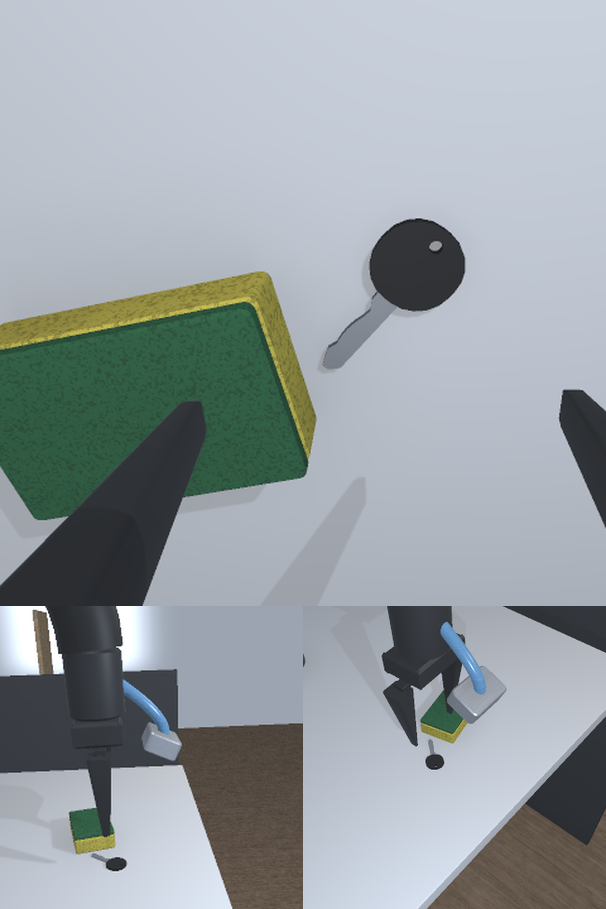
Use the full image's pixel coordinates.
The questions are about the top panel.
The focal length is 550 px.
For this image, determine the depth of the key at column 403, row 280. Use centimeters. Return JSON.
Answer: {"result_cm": 16.0}
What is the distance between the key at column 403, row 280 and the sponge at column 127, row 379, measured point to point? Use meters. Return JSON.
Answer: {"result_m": 0.080}
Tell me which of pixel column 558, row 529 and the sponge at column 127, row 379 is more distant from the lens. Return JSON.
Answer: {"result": "pixel column 558, row 529"}
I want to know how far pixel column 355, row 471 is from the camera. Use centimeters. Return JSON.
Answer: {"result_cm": 19.7}
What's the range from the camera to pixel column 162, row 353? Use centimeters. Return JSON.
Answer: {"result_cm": 15.1}
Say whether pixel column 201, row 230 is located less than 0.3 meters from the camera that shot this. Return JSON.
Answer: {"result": true}
